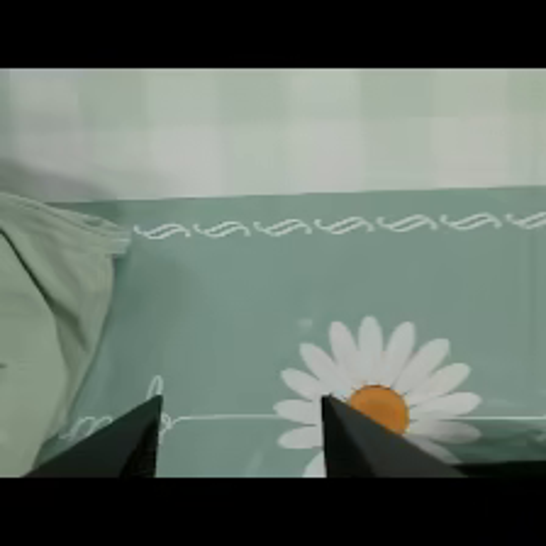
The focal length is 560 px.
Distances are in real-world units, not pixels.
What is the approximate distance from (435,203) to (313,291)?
0.280 feet

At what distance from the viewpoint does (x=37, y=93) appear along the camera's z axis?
1.072ft

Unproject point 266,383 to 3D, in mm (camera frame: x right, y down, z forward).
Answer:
(18, 49, 341)

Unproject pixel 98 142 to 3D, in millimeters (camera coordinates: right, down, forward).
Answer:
(-82, -95, 330)

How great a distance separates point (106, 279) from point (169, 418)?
0.312ft

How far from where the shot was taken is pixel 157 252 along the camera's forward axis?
13.29 inches

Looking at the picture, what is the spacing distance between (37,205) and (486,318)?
0.28m

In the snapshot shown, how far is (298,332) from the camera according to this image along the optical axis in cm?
33.5

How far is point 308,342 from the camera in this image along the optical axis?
13.20 inches

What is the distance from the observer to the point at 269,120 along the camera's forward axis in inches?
12.63

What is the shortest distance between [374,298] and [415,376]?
0.05 m

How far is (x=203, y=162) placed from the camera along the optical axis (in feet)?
1.07

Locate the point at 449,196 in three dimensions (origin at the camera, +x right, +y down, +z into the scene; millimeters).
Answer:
(121, -62, 320)

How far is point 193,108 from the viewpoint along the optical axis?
1.058 ft

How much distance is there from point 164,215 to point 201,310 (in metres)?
0.06

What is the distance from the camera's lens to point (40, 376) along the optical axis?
0.35 m

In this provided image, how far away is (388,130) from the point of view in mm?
317

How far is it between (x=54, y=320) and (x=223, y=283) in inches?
4.27
